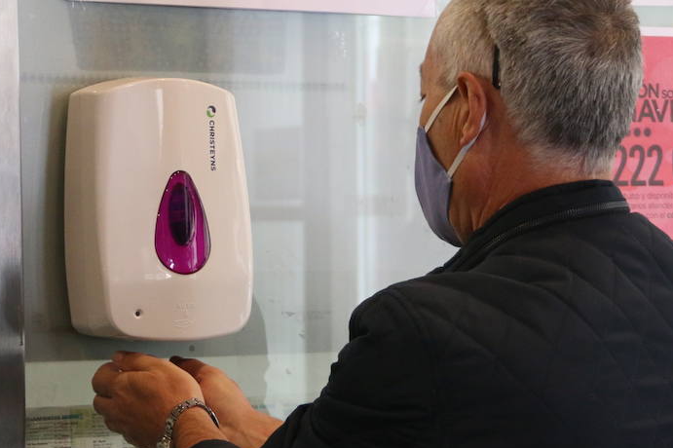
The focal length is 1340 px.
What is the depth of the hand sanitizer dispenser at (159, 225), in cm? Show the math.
Edge pixels: (157, 78), (157, 340)
Real span ≈ 32.2 cm
Apparent span = 340 − 78 = 262 px
Distance = focal length × real span ÷ apparent span = 1340 × 32.2 ÷ 262 = 164.7 cm
